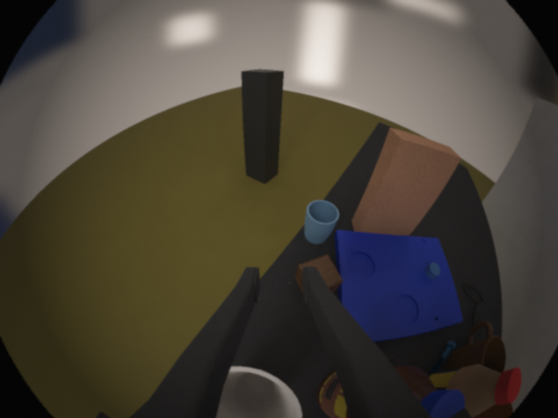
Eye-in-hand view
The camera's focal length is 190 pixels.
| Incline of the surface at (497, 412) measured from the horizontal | 82 degrees |
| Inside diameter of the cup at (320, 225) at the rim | 0.04 m |
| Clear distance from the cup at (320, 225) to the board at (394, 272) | 0.01 m |
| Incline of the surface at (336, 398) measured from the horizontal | 90 degrees |
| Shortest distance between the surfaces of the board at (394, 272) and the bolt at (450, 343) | 0.02 m |
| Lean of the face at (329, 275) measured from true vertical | 90 degrees |
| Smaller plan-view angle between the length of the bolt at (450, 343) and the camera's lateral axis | 29 degrees |
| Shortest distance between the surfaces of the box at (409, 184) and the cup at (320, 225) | 0.04 m |
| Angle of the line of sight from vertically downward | 44 degrees |
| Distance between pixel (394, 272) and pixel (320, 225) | 0.13 m |
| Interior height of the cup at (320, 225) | 0.05 m |
